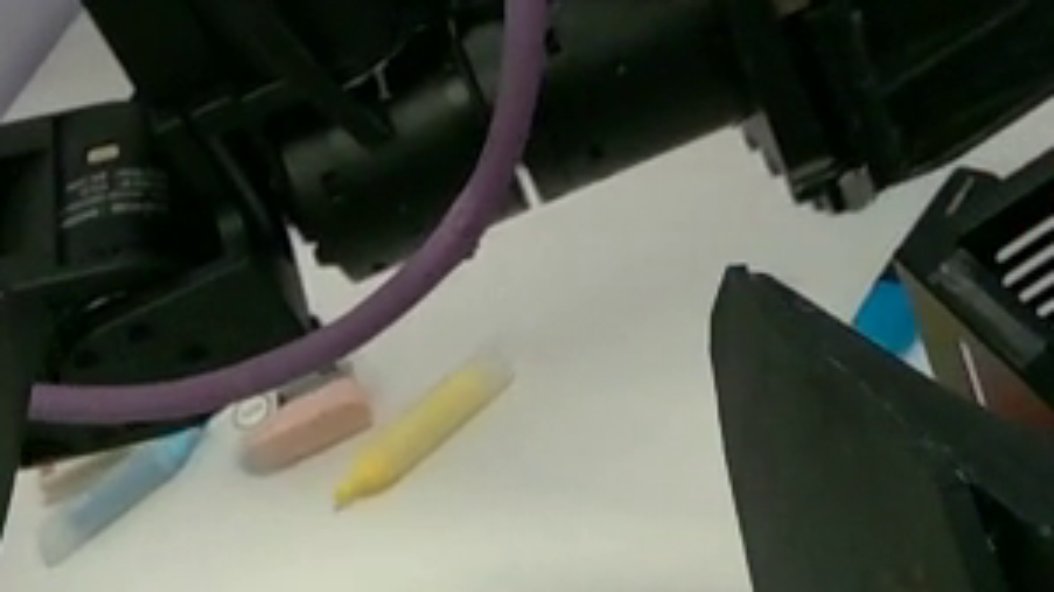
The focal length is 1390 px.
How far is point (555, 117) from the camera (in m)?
0.308
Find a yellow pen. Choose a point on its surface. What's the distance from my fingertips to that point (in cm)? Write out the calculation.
Where the fingertips would meet: at (368, 309), depth ≈ 14.9 cm
Yellow pen: at (404, 443), depth ≈ 63.7 cm
Forward = object depth − fingertip depth = 63.7 − 14.9 = 48.8 cm
Right of the fingertips ≈ -0.1 cm
Down from the fingertips ≈ 12.5 cm
Distance = √(forward² + right² + down²) = √(48.8² + (-0.1)² + 12.5²) = 50.4 cm
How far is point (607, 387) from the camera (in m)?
0.623
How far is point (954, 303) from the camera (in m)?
0.421
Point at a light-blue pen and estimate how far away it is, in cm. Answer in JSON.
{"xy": [124, 495], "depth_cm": 70.0}
